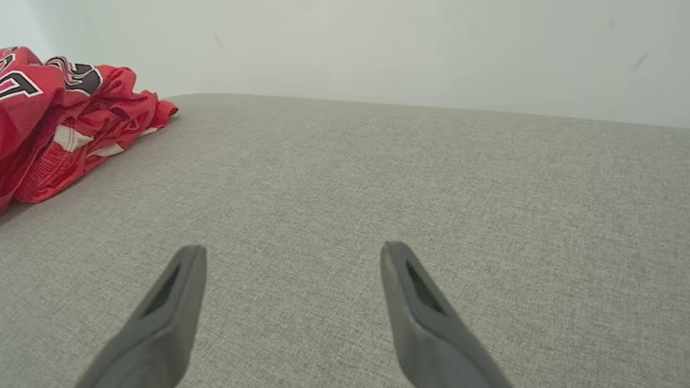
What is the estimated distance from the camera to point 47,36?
986mm

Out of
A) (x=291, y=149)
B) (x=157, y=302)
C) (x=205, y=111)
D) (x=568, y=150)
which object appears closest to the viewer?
(x=157, y=302)

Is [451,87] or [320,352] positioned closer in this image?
[320,352]

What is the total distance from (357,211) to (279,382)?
4.78 inches

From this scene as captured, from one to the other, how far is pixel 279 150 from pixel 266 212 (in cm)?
9.4

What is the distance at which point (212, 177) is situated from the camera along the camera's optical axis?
1.137ft

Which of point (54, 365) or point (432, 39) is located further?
point (432, 39)

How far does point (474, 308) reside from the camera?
0.203 metres

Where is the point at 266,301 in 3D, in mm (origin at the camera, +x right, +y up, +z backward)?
(-41, -56, -226)

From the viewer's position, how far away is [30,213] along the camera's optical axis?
357 mm

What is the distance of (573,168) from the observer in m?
0.291

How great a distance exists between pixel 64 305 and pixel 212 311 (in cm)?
10.7

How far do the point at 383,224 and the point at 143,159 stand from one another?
0.261 metres

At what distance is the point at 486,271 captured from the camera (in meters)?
0.221

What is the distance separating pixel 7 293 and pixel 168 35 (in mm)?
638

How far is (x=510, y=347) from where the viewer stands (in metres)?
0.185

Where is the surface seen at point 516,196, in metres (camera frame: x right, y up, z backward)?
(0.101, -0.002, -0.270)

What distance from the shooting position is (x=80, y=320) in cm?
24.1

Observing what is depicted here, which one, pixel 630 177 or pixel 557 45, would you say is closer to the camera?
pixel 630 177

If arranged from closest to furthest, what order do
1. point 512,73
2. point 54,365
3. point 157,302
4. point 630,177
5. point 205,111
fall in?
point 157,302 → point 54,365 → point 630,177 → point 205,111 → point 512,73

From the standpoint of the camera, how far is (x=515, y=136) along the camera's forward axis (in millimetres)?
342

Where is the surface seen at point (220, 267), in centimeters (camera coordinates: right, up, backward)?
(-7.3, -4.3, -25.5)

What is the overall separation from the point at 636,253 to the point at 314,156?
0.218 metres
